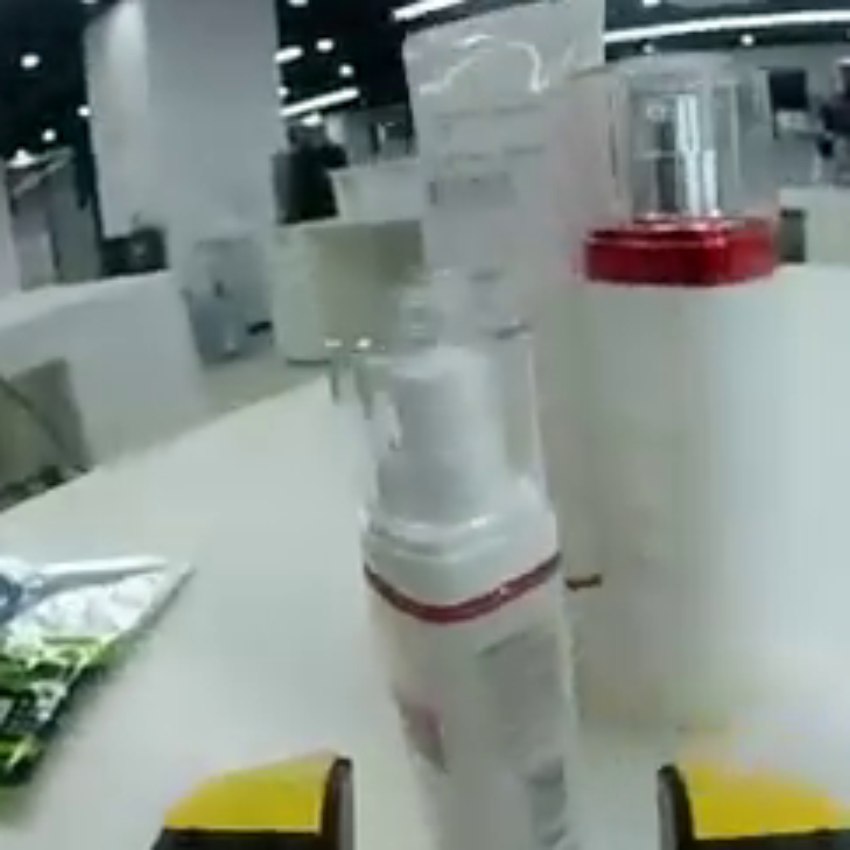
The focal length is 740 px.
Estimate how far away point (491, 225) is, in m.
0.172
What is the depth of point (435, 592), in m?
0.109
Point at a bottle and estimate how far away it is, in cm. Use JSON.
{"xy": [459, 529], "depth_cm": 10.8}
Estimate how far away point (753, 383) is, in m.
0.151
